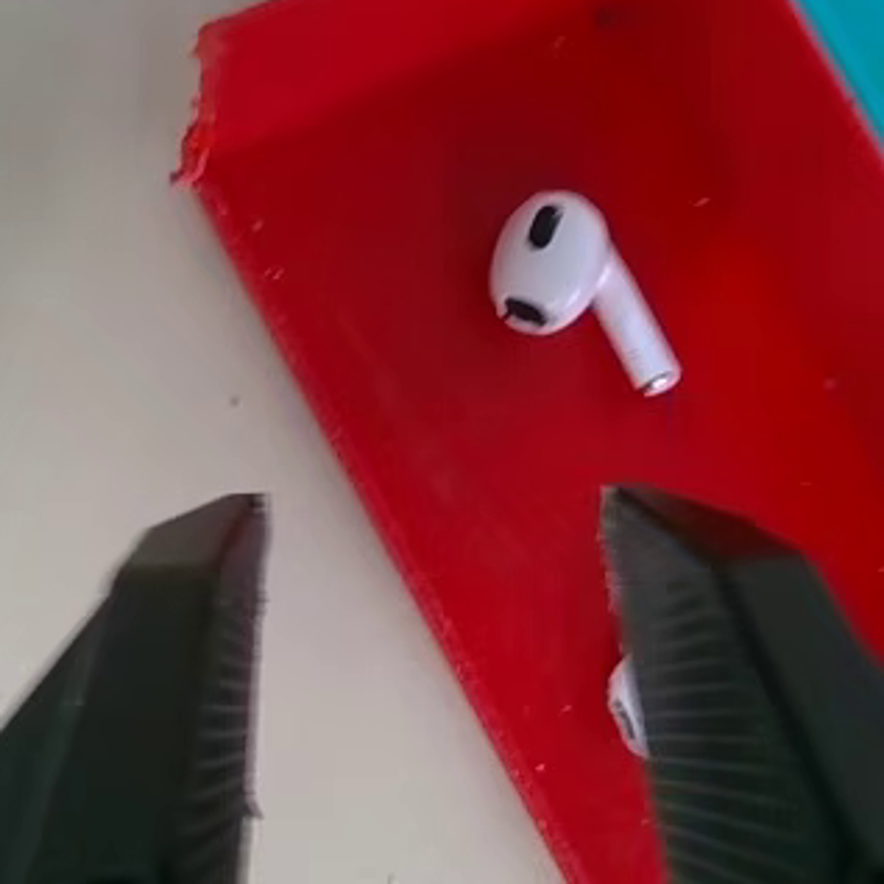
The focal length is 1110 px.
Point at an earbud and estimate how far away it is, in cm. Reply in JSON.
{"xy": [556, 269], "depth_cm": 18.6}
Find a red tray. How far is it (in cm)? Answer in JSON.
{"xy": [600, 40], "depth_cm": 21.9}
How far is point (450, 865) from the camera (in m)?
0.18
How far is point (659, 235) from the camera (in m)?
0.21
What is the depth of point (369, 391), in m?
0.19
